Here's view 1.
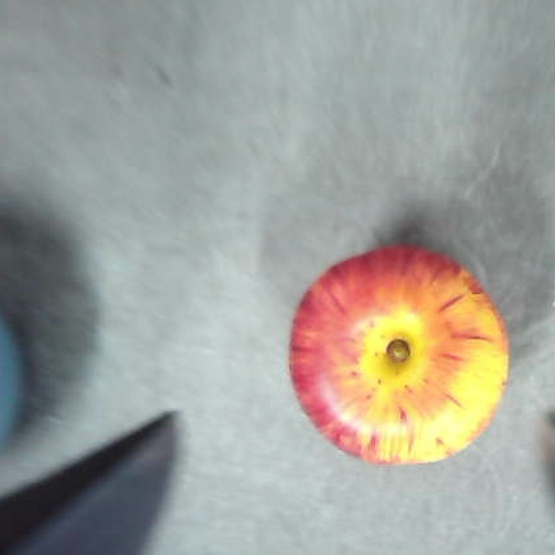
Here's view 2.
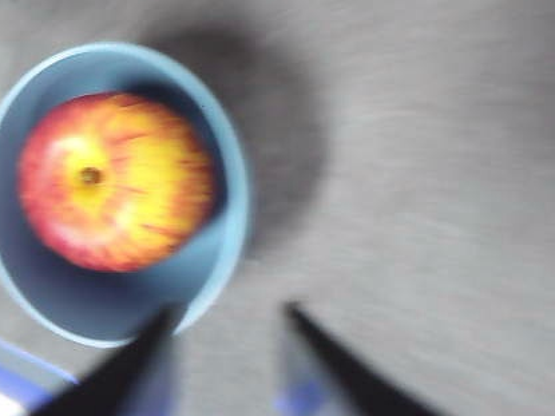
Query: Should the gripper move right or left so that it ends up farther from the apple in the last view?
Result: Right.
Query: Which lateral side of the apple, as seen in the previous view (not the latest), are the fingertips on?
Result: Left.
